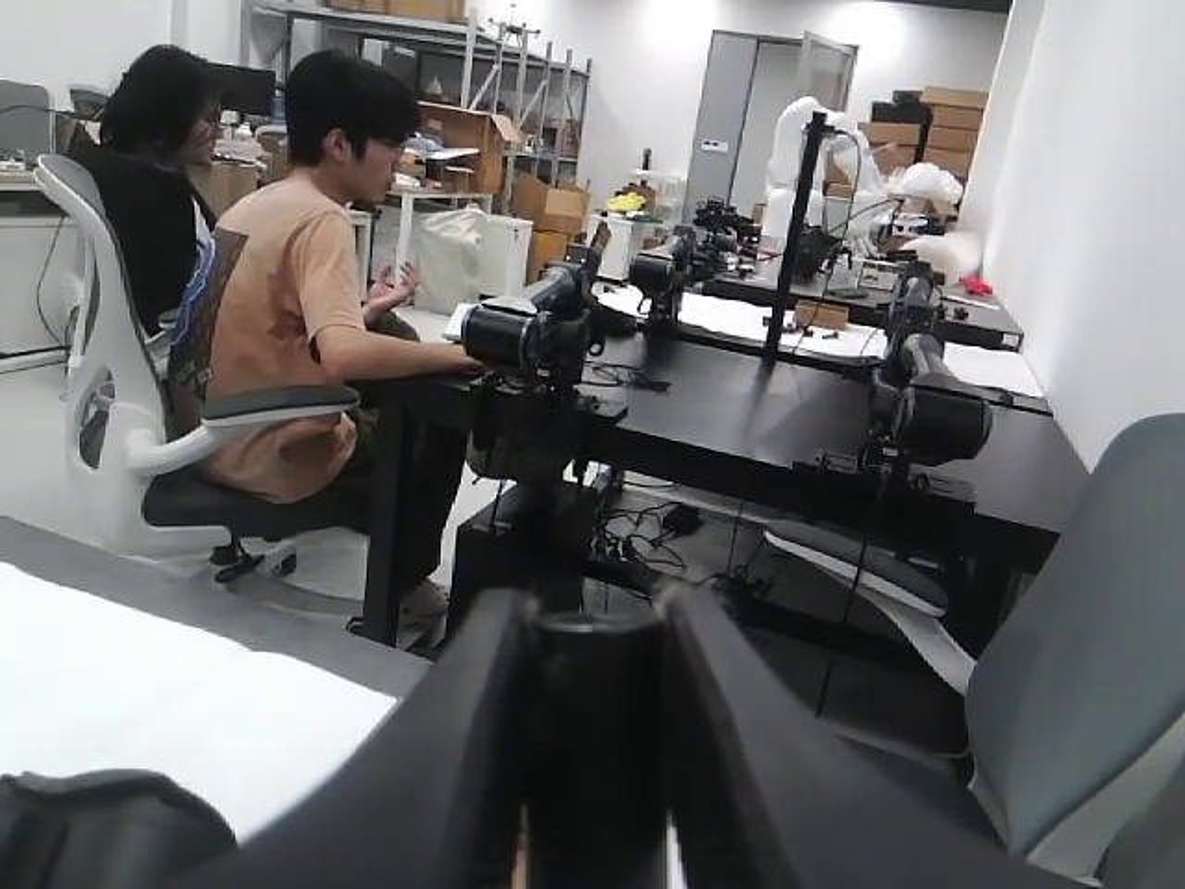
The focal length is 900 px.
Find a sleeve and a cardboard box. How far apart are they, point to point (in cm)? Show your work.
Sleeve: pixel (326, 286), depth: about 150.2 cm
Cardboard box: pixel (960, 97), depth: about 570.9 cm
Gap across the image: about 322.2 cm
Depth gap = 570.9 - 150.2 = 420.7 cm
Distance = sqrt(gap across the image^2 + depth gap^2) = sqrt(322.2^2 + 420.7^2) = 529.9 cm
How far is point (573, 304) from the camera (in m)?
1.41
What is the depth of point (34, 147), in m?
3.30
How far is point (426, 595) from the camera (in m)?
1.92
